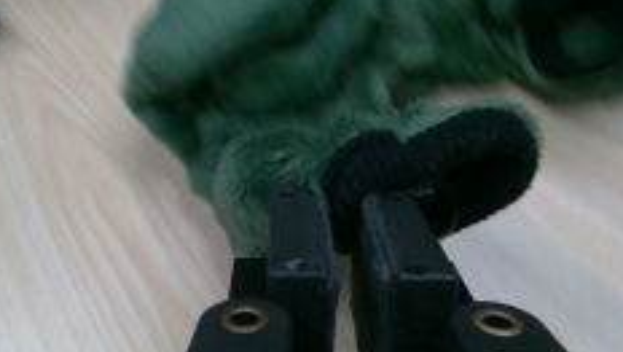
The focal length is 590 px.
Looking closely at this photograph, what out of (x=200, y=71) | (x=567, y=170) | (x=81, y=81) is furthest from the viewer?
(x=81, y=81)

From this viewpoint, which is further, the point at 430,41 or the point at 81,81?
the point at 81,81

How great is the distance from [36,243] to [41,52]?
0.345 feet

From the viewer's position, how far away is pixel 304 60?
186mm

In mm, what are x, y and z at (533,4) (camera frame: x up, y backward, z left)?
(55, -192, -71)

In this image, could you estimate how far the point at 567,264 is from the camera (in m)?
0.18

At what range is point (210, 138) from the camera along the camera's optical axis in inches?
7.32

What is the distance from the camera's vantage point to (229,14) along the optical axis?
0.18m

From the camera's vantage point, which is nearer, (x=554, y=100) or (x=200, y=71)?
(x=200, y=71)

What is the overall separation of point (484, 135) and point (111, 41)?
200mm

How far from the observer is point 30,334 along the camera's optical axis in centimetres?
18.0

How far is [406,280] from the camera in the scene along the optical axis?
74 millimetres

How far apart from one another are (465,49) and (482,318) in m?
0.15

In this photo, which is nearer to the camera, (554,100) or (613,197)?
(613,197)

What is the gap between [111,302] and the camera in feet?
0.61

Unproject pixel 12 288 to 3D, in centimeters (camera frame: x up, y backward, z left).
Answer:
(-3.8, -19.0, 10.1)

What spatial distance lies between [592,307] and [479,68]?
8.9 cm

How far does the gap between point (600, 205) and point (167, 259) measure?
0.467 feet

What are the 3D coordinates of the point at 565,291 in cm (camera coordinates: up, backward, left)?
(-3.4, -17.7, -7.5)

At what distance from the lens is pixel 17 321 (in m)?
0.18

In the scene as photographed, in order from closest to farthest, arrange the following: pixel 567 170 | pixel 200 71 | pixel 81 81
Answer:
pixel 200 71
pixel 567 170
pixel 81 81

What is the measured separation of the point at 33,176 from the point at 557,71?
194 mm

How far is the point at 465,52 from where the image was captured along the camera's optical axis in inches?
8.23
